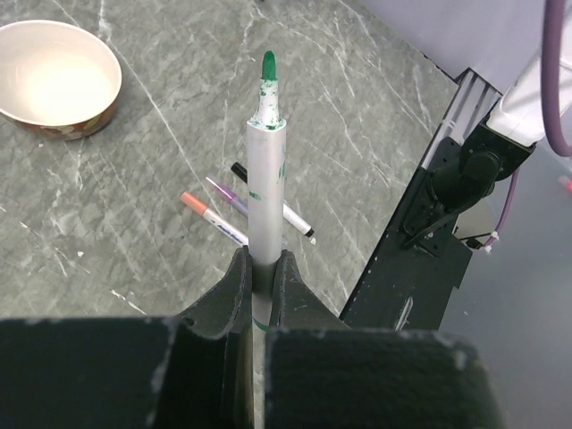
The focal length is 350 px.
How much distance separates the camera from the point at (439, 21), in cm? I'd estimate 61.0 centimeters.
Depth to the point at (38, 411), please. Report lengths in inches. Around 1.1 inches.
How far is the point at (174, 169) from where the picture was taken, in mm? Roughly 390 millimeters from the viewpoint.
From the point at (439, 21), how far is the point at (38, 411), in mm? approx 744 millimeters
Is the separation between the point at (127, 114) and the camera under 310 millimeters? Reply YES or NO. NO.
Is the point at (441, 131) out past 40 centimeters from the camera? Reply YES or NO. YES.
